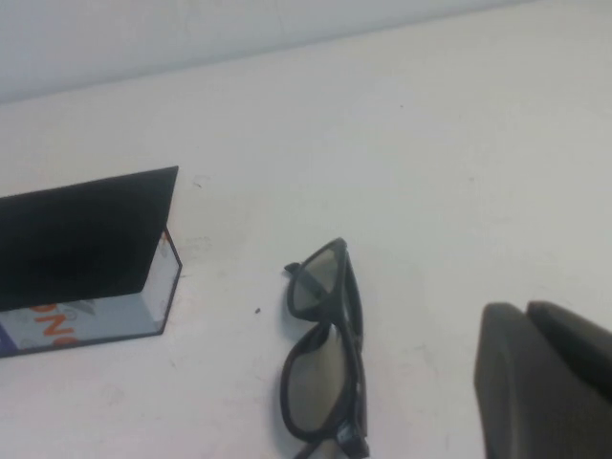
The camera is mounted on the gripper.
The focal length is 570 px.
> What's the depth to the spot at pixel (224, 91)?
about 0.649 meters
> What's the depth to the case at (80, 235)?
about 0.370 meters
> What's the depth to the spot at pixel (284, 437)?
about 0.272 meters
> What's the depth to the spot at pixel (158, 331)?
about 0.345 meters
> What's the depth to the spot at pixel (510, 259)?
about 0.340 meters
